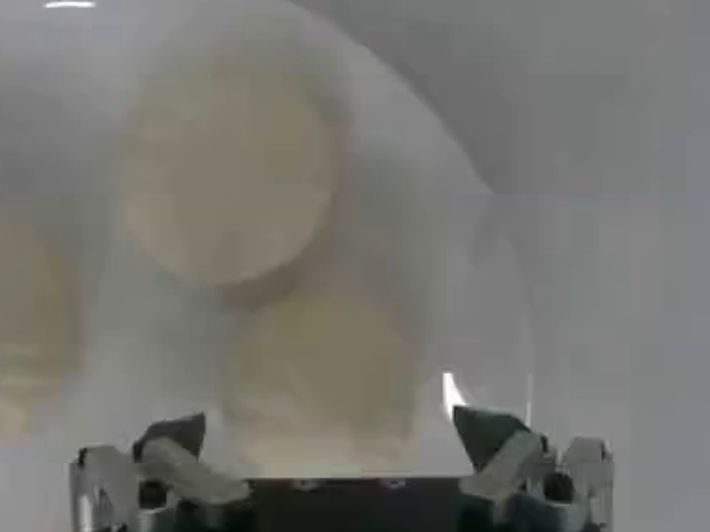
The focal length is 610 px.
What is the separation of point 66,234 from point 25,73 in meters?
0.056

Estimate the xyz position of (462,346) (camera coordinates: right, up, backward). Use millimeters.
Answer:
(43, -33, -255)

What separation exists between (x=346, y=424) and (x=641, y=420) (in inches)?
6.07

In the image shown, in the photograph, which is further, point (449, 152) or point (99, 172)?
point (449, 152)

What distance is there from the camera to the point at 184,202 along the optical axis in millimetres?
222

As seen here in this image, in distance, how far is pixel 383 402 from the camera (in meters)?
0.250

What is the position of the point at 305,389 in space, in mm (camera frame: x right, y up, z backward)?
(-20, -49, -240)

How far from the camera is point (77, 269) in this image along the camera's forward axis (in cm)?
21.1

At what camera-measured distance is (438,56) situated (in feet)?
0.858

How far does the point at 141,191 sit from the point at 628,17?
23.4 cm

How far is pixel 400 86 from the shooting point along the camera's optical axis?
0.754 feet

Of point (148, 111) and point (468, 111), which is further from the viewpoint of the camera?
point (468, 111)

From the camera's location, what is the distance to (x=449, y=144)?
0.237 meters

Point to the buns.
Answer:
[230,165]

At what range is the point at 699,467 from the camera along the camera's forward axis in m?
0.318

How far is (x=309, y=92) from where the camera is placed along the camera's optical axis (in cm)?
22.5

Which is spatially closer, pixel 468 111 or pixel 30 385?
pixel 30 385

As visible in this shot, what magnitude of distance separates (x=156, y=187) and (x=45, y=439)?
100mm
